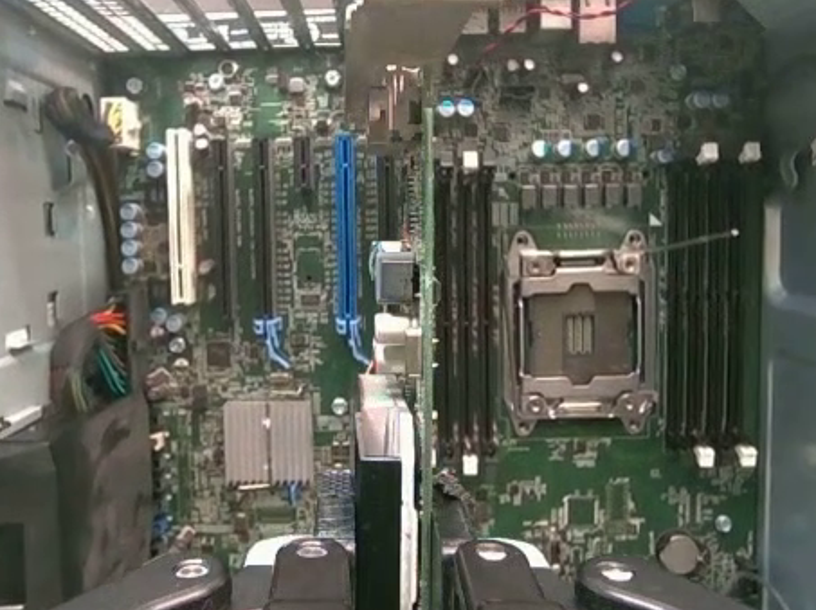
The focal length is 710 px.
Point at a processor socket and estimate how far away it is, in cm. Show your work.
Location: (579, 306)
Edges: (578, 251), (581, 419)
Span in pixels = sqrt((581 - 578)^2 + (419 - 251)^2) = 168 px
Actual span: about 8.4 cm
Distance = focal length * actual span / span in pixels = 710 * 8.4 / 168 = 35.5 cm
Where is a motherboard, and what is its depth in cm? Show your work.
Location: (591, 171)
Edges: (148, 293), (759, 293)
Span in pixels = 759 - 148 = 611 px
Actual span: about 30.6 cm
Distance = focal length * actual span / span in pixels = 710 * 30.6 / 611 = 35.6 cm
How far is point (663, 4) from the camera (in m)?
0.336
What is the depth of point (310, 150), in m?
0.351
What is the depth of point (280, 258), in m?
0.358
